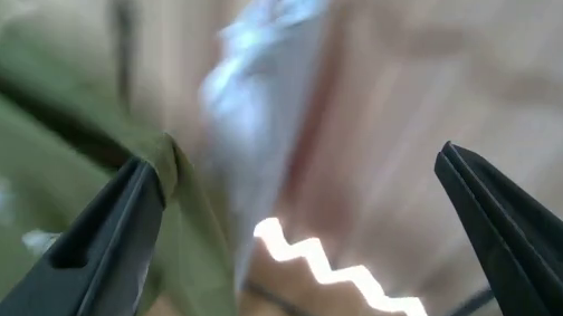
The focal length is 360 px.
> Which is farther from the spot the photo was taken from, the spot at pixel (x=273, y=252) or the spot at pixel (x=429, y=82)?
The spot at pixel (x=273, y=252) is deeper.
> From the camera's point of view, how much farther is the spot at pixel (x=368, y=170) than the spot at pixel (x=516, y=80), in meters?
About 0.241 m further away.
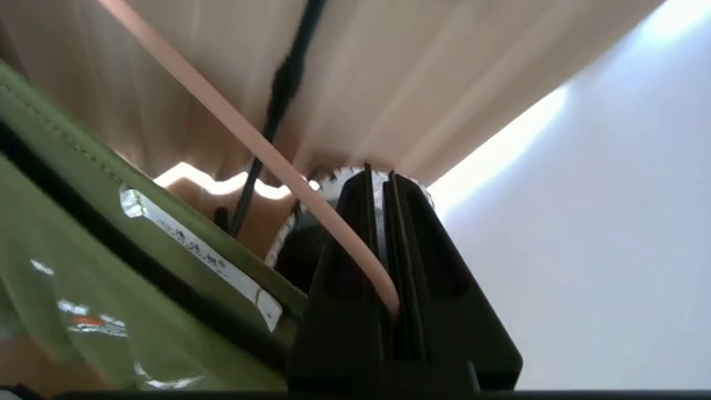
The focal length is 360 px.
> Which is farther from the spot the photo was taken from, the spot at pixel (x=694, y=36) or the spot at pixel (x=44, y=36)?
The spot at pixel (x=694, y=36) is deeper.
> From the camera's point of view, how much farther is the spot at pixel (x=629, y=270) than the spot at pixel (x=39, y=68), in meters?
About 0.118 m further away.
